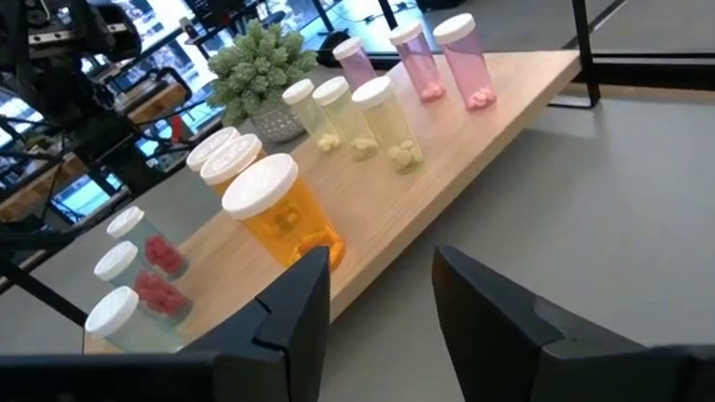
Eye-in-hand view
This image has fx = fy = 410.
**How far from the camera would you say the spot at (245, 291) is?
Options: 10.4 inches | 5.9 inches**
10.4 inches

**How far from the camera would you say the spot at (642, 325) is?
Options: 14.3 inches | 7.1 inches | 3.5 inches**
7.1 inches

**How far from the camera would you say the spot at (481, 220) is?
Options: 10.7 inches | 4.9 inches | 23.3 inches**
10.7 inches

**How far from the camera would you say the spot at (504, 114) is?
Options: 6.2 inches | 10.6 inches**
10.6 inches

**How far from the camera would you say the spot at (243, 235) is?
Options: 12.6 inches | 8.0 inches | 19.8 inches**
12.6 inches

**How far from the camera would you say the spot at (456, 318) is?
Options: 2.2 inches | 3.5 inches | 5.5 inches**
3.5 inches

